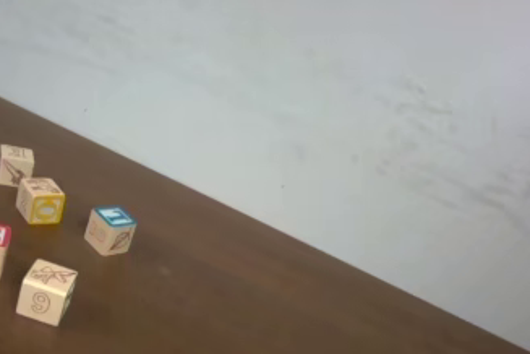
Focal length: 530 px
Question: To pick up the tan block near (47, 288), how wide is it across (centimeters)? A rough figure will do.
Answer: 3 cm

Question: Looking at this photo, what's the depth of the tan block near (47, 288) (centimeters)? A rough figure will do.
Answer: 35 cm

